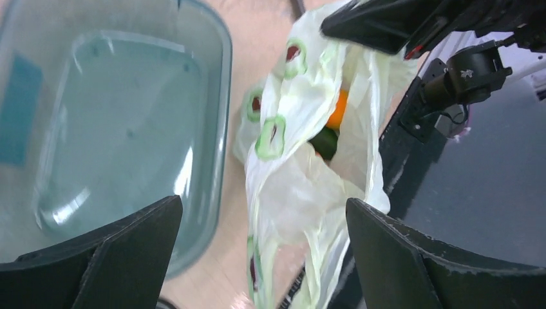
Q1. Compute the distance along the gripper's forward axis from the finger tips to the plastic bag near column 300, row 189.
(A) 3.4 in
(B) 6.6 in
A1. (A) 3.4 in

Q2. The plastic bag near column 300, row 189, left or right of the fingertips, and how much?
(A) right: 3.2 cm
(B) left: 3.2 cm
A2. (A) right: 3.2 cm

